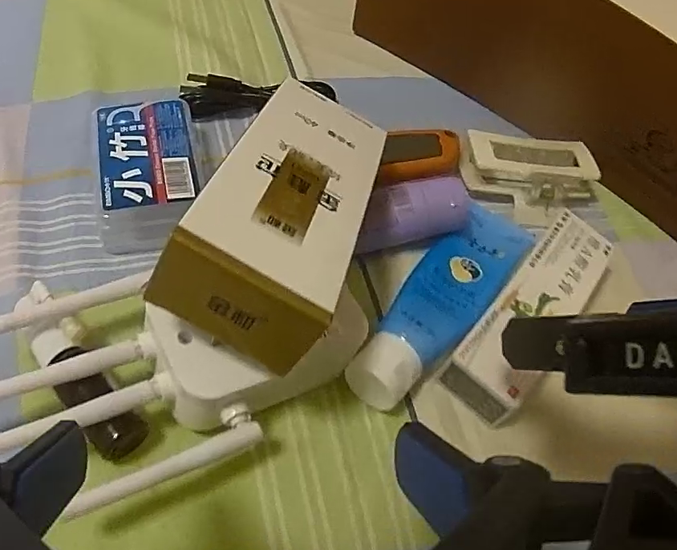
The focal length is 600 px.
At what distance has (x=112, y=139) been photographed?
288 millimetres

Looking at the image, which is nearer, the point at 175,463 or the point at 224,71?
the point at 175,463

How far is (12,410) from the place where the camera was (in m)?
0.231

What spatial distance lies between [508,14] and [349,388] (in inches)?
9.51

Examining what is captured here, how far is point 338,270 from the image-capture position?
8.20 inches

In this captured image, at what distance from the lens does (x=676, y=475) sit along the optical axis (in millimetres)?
271

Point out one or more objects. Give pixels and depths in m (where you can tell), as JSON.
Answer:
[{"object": "brown open box", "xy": [579, 96], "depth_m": 0.343}, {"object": "black cable", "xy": [234, 94]}, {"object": "white router", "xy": [225, 370], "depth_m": 0.222}, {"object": "blue tube", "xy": [443, 298], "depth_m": 0.291}, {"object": "blue battery pack", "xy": [143, 170], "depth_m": 0.281}]

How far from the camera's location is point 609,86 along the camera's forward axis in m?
0.324

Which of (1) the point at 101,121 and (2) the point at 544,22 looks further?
(2) the point at 544,22

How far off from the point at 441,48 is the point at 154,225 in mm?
232

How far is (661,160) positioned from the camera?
0.332 m

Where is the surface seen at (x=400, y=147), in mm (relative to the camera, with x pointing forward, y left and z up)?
(333, -36, 72)

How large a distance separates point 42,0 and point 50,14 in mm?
26

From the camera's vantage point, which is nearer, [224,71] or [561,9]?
[561,9]

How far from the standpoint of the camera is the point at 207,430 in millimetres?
246

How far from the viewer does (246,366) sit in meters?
0.226

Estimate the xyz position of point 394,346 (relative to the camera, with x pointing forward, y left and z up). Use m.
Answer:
(0.257, -0.024, -0.031)

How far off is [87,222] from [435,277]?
0.182 meters
